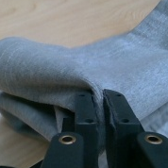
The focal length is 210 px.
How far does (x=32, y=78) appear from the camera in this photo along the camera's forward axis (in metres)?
0.101

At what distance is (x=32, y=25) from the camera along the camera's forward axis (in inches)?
10.39

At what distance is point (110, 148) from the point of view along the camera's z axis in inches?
3.26

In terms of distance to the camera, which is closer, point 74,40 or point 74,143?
point 74,143

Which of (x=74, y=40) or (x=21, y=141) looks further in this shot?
(x=74, y=40)

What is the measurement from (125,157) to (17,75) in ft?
0.224

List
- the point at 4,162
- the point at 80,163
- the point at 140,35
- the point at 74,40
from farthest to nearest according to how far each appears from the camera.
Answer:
the point at 74,40 > the point at 140,35 > the point at 4,162 > the point at 80,163

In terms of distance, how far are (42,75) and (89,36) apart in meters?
0.210

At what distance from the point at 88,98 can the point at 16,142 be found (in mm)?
108

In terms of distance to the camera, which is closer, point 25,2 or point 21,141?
point 21,141

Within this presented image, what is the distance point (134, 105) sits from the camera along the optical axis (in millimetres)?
120

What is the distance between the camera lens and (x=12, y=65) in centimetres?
10.9

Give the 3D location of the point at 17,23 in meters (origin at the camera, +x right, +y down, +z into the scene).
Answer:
(-0.083, -0.076, 0.257)

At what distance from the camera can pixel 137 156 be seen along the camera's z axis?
0.224 ft

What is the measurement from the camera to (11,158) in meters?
0.161

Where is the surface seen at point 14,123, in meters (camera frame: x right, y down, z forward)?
(-0.061, 0.034, 0.175)

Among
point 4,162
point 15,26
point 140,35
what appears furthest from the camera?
point 15,26

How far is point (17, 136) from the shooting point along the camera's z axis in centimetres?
17.4

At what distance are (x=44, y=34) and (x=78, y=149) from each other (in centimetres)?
22.1

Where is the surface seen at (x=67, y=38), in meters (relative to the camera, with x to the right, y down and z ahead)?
(-0.022, -0.060, 0.275)

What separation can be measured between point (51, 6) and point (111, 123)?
262 mm

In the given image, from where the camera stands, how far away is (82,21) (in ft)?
1.023
